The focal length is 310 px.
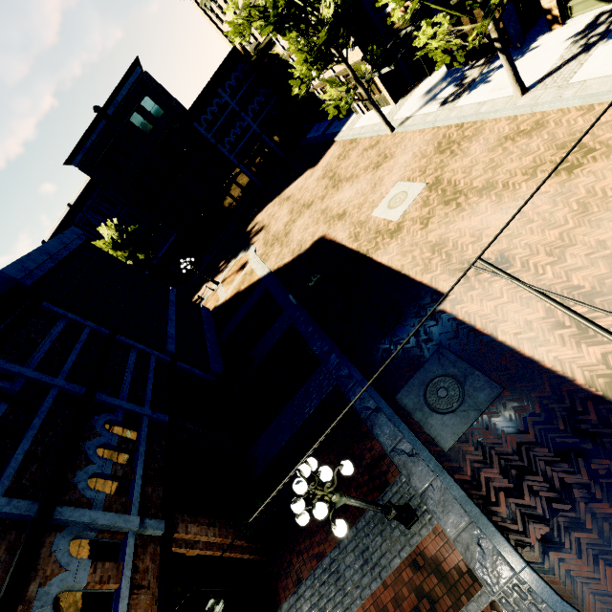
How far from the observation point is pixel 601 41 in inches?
404

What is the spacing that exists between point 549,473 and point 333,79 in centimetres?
1960

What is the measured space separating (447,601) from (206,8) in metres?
39.9

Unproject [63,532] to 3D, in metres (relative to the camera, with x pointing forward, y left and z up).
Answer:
(6.46, 5.12, -4.78)

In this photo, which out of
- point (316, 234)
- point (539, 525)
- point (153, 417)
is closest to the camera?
point (539, 525)

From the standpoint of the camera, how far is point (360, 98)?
21781 mm

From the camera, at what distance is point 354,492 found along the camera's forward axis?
834 centimetres

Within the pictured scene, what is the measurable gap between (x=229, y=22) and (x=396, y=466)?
18.5m

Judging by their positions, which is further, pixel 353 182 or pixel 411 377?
pixel 353 182

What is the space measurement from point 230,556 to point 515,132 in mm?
16754

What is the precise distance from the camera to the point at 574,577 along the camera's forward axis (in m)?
5.05

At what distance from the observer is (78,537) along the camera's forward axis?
6.71 metres

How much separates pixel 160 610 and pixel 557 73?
1956cm

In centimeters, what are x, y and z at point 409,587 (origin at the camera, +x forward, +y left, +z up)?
(643, -218, -592)

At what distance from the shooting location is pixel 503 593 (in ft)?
17.8

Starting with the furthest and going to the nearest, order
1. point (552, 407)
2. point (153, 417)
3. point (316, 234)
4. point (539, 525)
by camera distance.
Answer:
1. point (316, 234)
2. point (153, 417)
3. point (552, 407)
4. point (539, 525)

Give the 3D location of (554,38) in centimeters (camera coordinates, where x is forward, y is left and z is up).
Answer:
(1205, -977, 1052)

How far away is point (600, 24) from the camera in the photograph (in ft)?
35.2

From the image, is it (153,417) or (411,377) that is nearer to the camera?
(411,377)

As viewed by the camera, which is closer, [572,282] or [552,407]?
[552,407]

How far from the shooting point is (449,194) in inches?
469

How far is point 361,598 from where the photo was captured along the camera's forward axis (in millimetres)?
6926

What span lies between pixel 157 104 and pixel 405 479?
36108 millimetres
